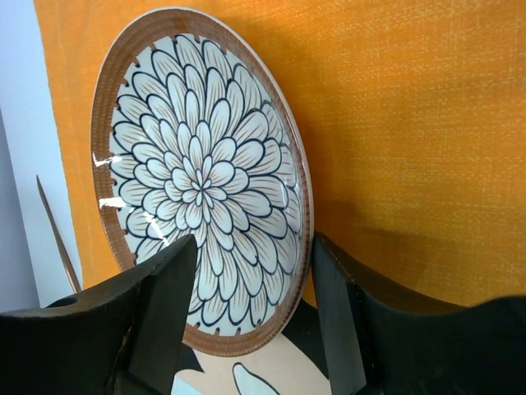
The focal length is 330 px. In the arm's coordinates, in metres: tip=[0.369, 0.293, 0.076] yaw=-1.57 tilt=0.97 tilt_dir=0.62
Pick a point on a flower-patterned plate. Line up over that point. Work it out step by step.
Flower-patterned plate: pixel (198, 148)
Where the gripper would land: (291, 230)
Gap right in the picture ≈ -0.077 m
Gap up in the picture ≈ 0.044 m
Picture right, in the arm's axes = (cos(yaw), sin(yaw)) = (cos(-1.57), sin(-1.57)) = (0.001, -1.000)
Picture up, in the arm's axes = (-sin(yaw), cos(yaw)) = (1.000, 0.001)
Move = gap right × picture right + gap up × picture up = -0.077 × (0.001, -1.000) + 0.044 × (1.000, 0.001) = (0.044, 0.077) m
New position = tip + move = (0.369, 0.293) + (0.044, 0.077) = (0.413, 0.370) m
Distance to move = √(0.044² + 0.077²) = 0.089 m
Lined up before moving (within 0.02 m)? 0.089 ≥ 0.02, so no
